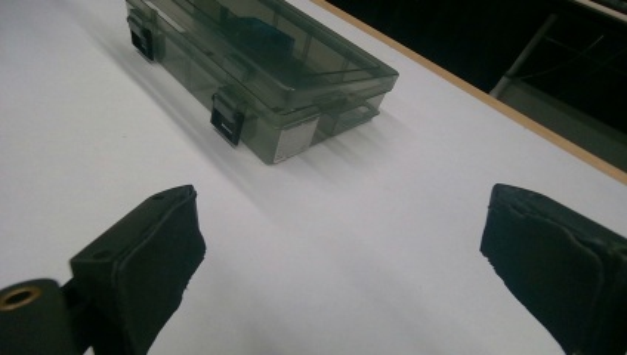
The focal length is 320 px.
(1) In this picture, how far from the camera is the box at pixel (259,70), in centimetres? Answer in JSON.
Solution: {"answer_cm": 18.6}
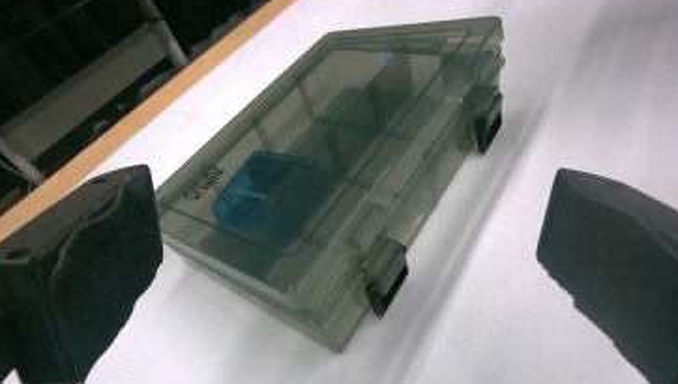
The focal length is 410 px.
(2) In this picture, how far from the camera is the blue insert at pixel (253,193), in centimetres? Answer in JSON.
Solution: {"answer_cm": 24.3}
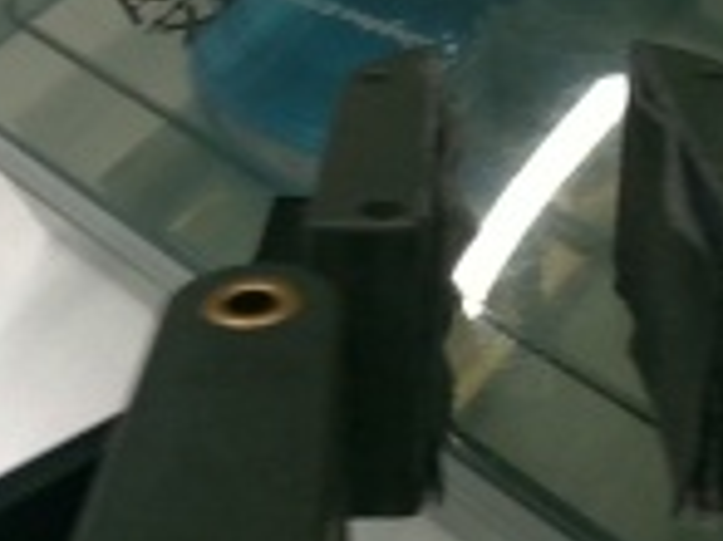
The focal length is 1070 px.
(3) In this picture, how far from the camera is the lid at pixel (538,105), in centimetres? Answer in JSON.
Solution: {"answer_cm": 16.3}
